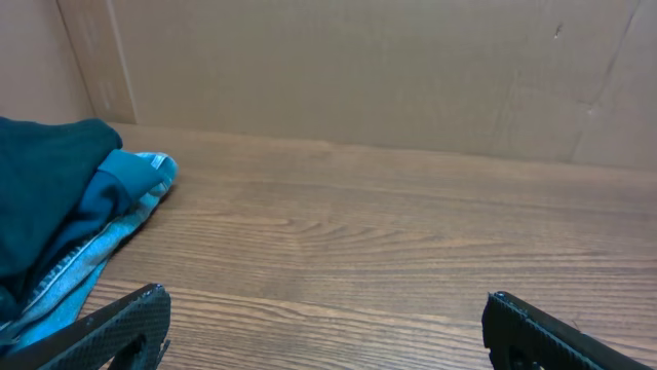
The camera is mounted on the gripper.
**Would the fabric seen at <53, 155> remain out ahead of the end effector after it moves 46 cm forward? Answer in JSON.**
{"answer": false}

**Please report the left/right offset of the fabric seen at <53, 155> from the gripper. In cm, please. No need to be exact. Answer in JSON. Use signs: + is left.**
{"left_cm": 23}

